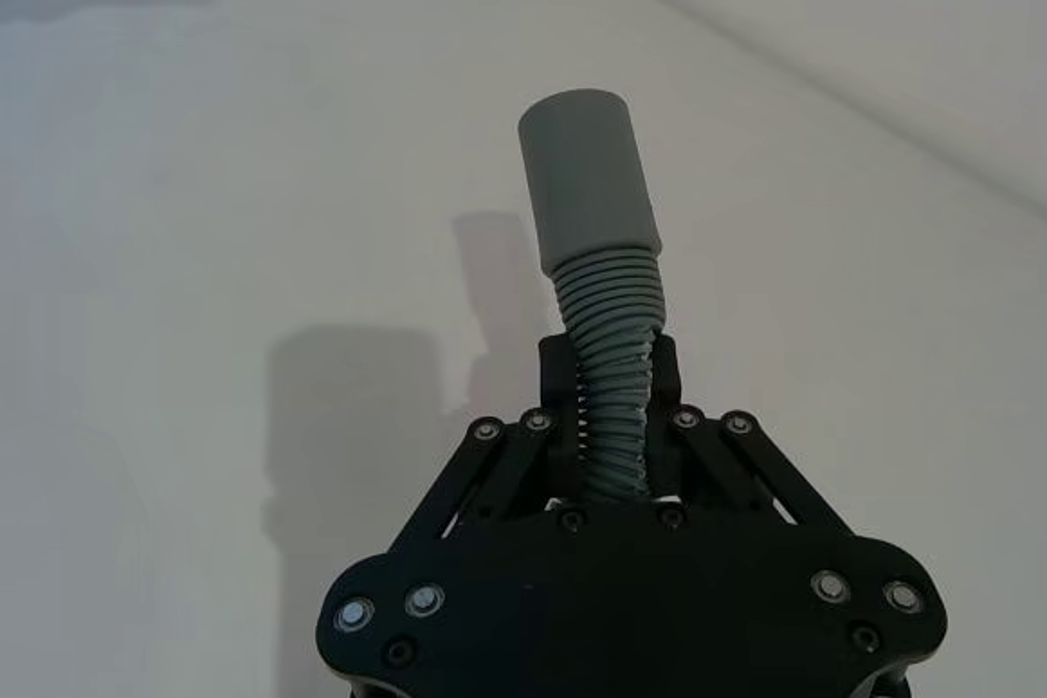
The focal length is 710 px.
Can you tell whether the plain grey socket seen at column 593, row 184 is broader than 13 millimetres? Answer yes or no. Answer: Yes.
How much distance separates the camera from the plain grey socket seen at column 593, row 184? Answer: 17.3 centimetres.
